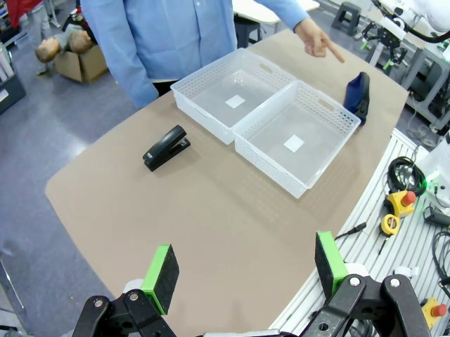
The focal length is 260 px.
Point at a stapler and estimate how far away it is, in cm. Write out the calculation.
Location: (166, 147)
Opposite edges: (144, 162), (185, 133)
Apparent span = √((185 - 144)² + (162 - 133)²) = 50 px
Real span ≈ 11.6 cm
Depth = focal length · real span / apparent span = 260 · 11.6 / 50 = 60.3 cm
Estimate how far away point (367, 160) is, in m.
0.639
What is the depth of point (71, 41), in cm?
165.3
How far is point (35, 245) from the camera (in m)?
1.291
